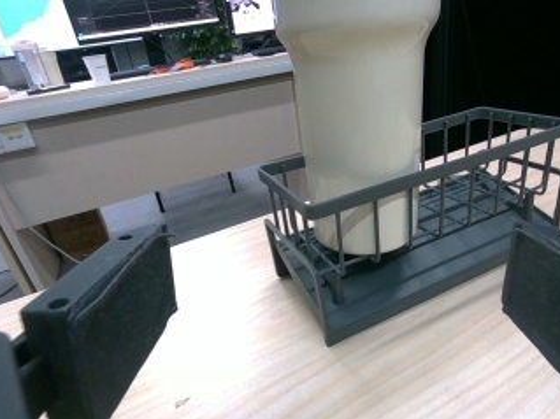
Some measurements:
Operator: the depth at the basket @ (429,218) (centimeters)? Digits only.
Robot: 31.1
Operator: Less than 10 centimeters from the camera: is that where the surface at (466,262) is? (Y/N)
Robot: N
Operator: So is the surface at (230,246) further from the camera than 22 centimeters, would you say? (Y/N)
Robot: Y
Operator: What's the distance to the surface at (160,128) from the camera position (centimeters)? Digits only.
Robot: 141.8
